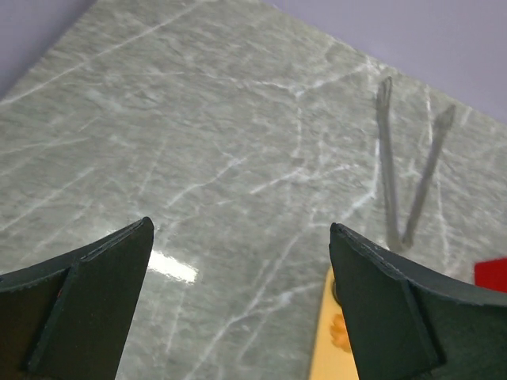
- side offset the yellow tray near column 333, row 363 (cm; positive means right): +9.5
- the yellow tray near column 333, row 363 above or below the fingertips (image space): below
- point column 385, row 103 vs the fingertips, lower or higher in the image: higher
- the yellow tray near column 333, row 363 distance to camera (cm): 33.4
